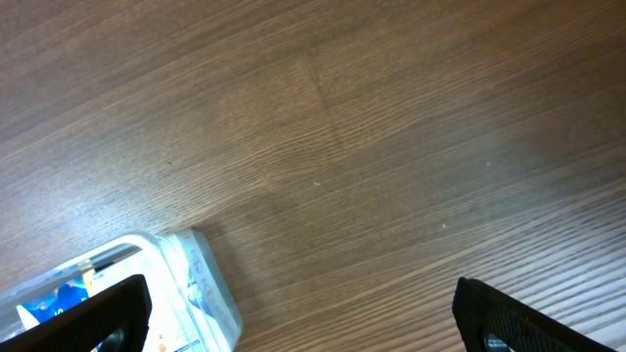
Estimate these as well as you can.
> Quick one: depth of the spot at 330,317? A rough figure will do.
Approx. 29 cm.
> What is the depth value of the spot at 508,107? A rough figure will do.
Approx. 28 cm.
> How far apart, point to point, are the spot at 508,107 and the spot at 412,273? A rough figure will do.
Approx. 17 cm.
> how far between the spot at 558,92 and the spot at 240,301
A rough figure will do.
Approx. 35 cm.
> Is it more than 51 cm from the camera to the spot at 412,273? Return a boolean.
False
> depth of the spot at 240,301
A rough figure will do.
Approx. 30 cm.
